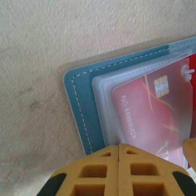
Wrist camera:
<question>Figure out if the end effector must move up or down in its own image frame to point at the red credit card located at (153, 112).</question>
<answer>Up.</answer>
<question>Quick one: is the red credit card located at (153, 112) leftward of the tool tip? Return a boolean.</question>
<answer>False</answer>
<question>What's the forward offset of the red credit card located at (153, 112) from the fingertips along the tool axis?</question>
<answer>~0.009 metres.</answer>
